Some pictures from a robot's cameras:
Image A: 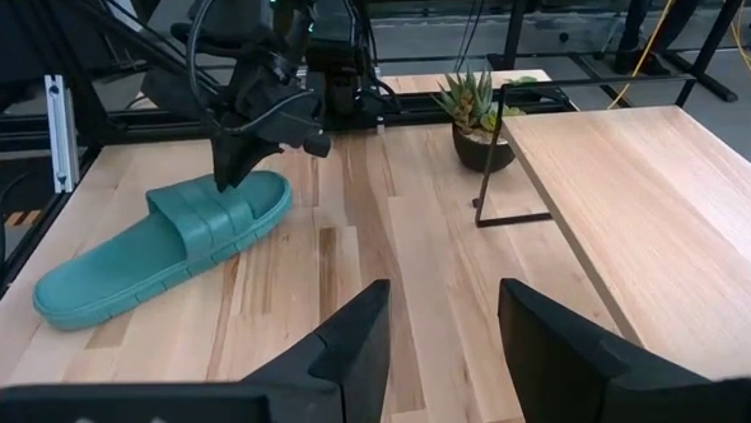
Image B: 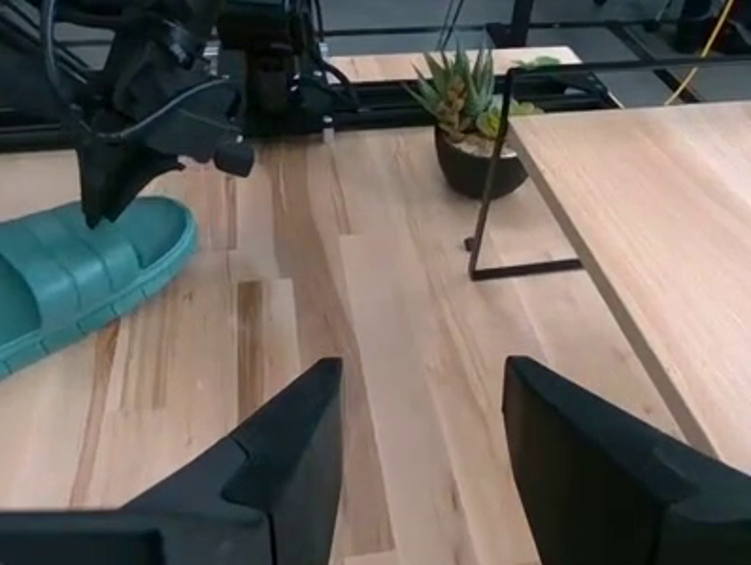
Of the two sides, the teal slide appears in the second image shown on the left.
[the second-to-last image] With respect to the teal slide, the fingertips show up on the right side of the frame.
